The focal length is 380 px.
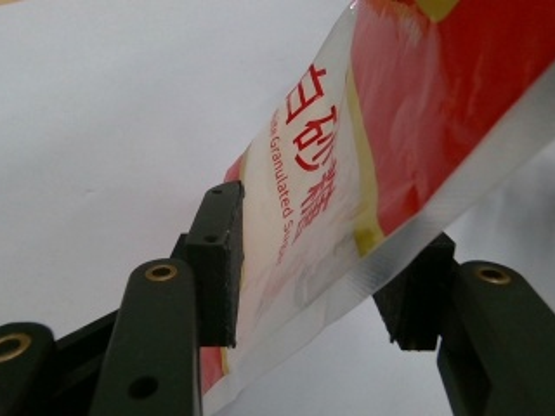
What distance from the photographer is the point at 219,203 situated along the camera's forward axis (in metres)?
0.10

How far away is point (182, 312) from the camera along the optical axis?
63 mm

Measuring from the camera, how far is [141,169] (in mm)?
224

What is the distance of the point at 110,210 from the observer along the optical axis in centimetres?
20.1

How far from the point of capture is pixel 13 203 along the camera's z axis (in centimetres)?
18.4

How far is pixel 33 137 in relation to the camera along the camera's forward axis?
20.9 centimetres

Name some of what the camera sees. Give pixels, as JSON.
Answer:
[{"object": "pouch", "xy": [382, 174]}]

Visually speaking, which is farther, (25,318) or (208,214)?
(25,318)

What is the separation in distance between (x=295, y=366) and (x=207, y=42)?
26.9 cm

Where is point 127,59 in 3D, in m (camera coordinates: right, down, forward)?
(-0.111, -0.110, 0.274)

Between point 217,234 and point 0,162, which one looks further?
point 0,162

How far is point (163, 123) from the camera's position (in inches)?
9.90

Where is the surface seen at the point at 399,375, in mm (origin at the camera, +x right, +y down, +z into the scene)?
(67, 92, 208)

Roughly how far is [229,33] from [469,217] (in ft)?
0.86

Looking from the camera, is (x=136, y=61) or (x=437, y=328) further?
(x=136, y=61)

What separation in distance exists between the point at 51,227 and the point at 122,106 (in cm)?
10.0

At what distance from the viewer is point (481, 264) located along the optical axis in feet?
0.25

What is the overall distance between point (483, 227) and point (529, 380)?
0.29m
